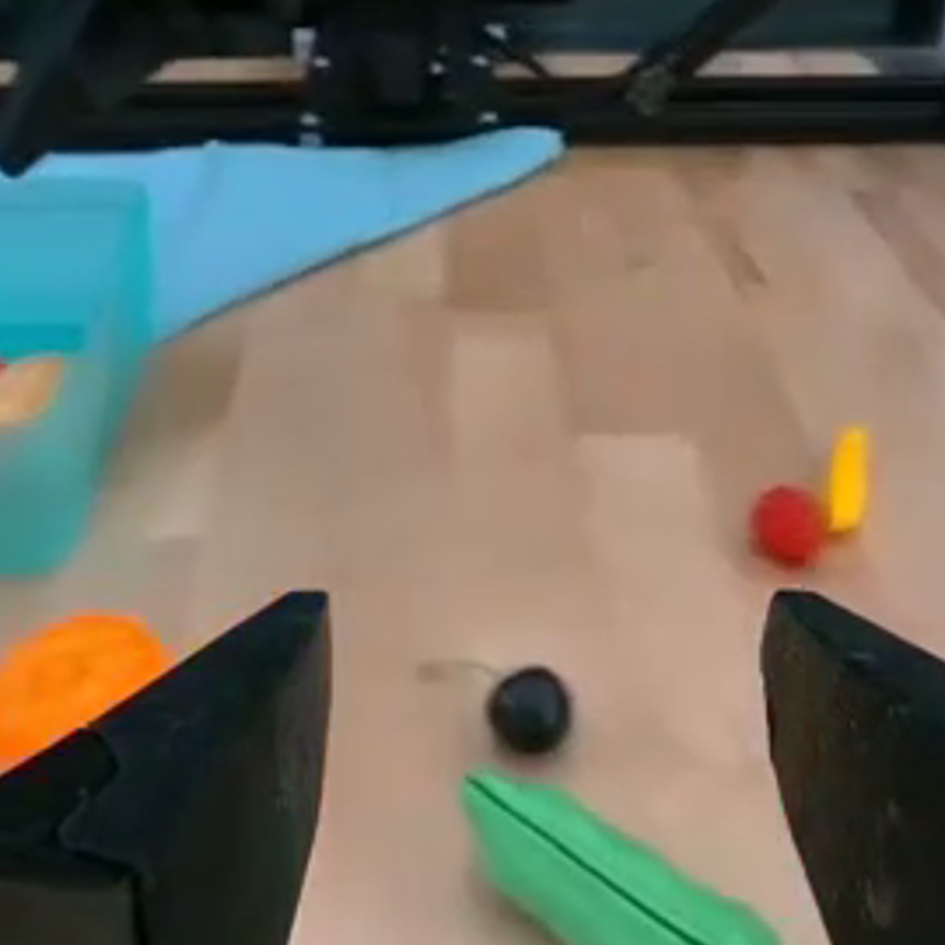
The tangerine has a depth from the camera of 29.6 centimetres.
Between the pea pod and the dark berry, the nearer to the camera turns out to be the pea pod.
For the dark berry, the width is 2.5 centimetres.
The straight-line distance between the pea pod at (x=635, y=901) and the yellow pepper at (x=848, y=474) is 20.7 centimetres.
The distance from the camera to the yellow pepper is 41.2 centimetres.
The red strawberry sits 38.4 centimetres from the camera.
